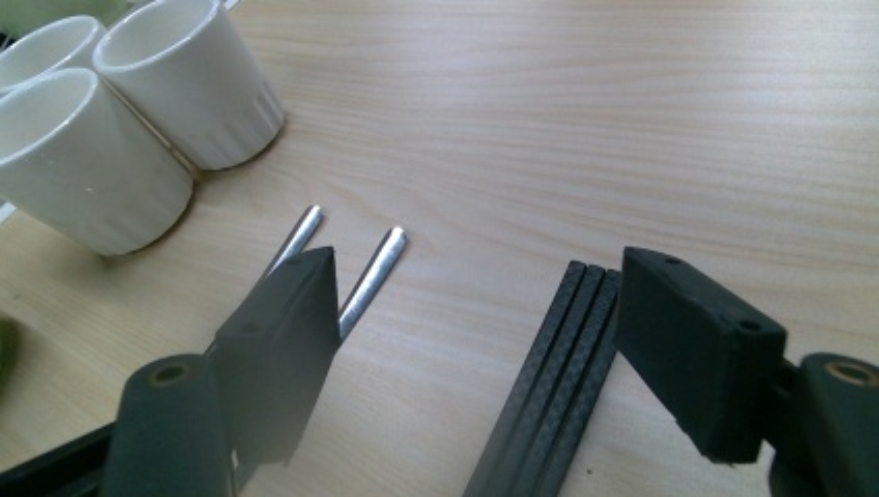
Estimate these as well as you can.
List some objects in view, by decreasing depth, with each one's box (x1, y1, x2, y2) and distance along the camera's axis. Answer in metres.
1. white cup: [0, 17, 106, 97], 0.243 m
2. white cup: [93, 0, 284, 170], 0.194 m
3. silver metal chopstick: [338, 226, 408, 342], 0.186 m
4. white cup: [0, 68, 193, 255], 0.180 m

